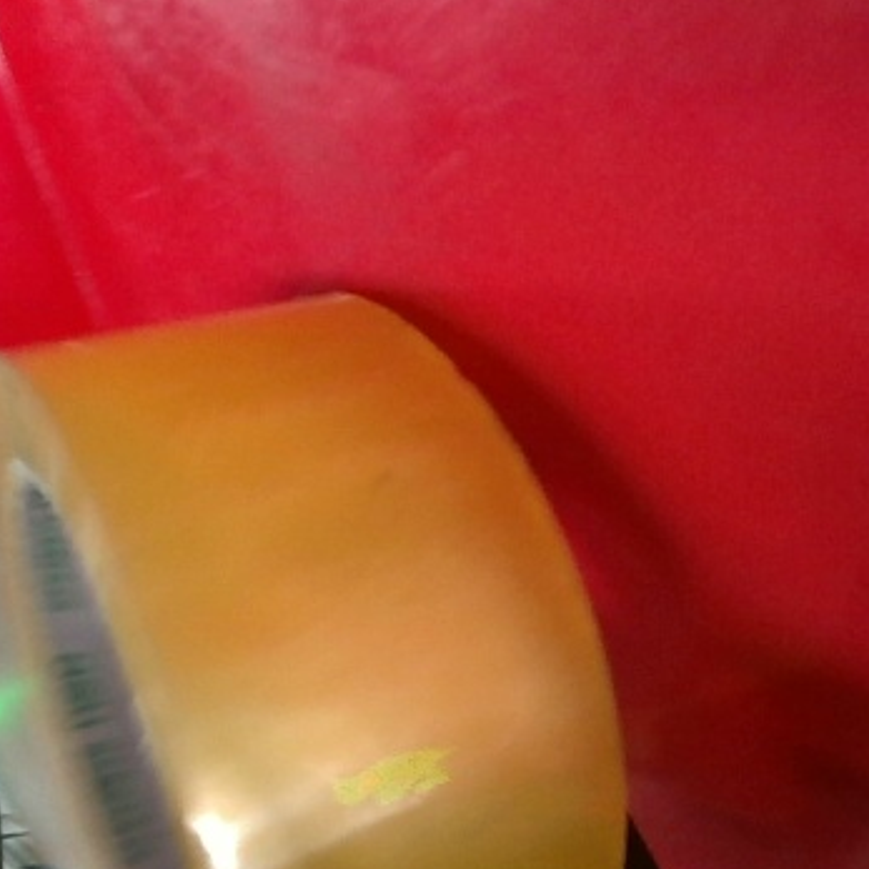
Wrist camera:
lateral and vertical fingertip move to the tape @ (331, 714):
7 mm to the right, then 43 mm up
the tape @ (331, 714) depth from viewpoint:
96 mm
